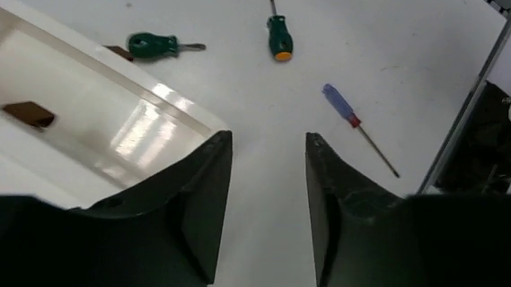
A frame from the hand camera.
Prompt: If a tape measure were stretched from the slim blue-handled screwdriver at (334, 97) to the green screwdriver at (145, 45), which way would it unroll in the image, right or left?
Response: left

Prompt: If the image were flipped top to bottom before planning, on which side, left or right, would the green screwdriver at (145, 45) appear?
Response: left

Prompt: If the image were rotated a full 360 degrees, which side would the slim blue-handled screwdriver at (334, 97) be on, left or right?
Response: right

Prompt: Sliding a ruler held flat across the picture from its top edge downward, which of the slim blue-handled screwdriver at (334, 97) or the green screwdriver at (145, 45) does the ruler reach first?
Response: the green screwdriver

